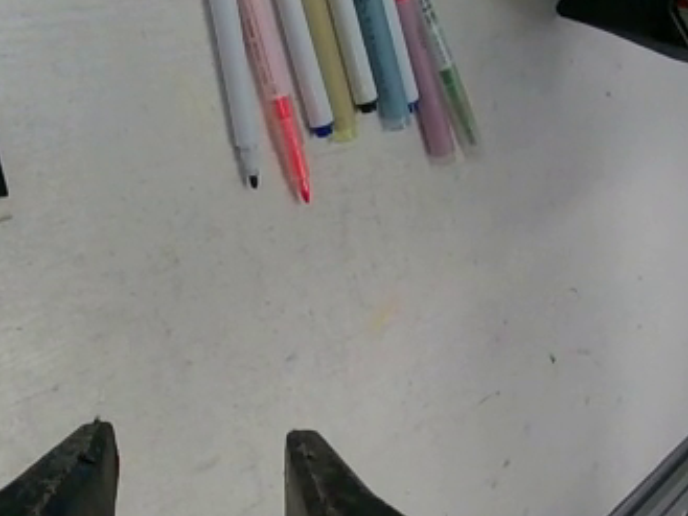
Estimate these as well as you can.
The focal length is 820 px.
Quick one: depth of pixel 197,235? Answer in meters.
0.307m
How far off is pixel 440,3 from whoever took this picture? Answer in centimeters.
40.8cm
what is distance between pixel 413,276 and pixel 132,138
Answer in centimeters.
17.4cm
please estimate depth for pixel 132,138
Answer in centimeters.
28.2cm
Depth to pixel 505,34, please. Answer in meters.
0.453m
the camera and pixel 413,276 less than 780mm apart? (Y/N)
Y
